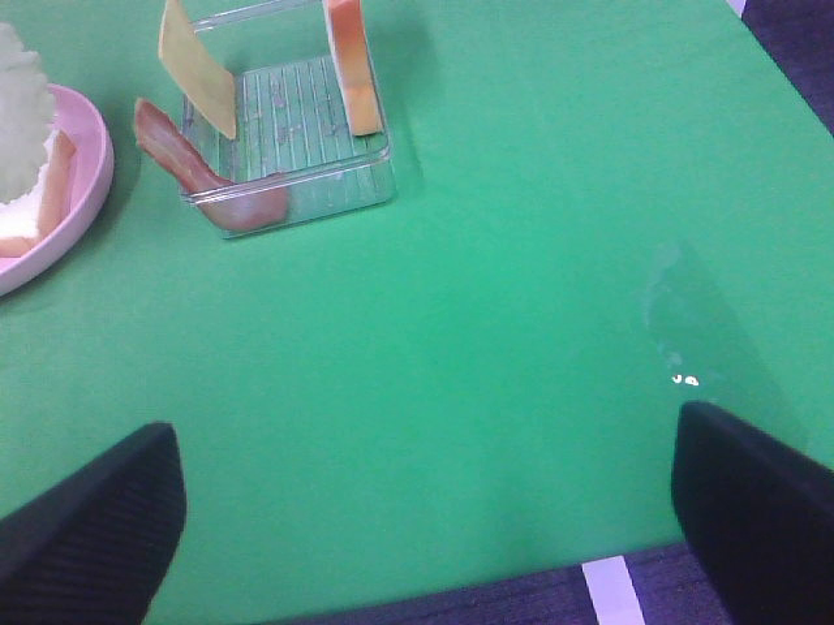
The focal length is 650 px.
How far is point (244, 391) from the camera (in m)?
0.369
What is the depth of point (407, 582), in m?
0.303
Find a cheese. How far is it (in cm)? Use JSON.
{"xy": [343, 29], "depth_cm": 39.0}
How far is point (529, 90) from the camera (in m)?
0.473
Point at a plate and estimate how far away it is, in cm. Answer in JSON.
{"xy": [80, 120], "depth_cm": 49.8}
